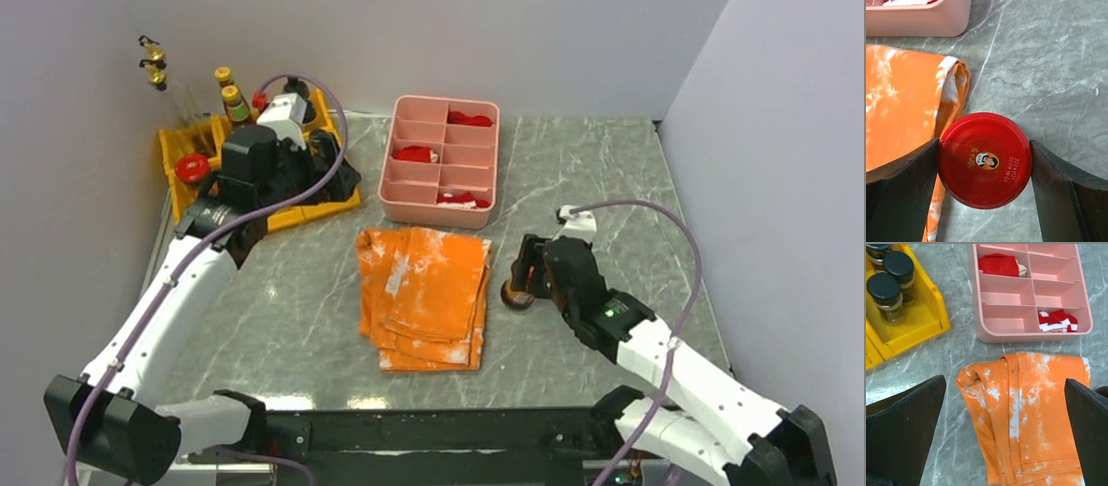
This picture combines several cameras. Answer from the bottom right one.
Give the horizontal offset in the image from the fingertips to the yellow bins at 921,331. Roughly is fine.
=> left by 15 cm
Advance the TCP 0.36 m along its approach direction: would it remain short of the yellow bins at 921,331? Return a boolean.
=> false
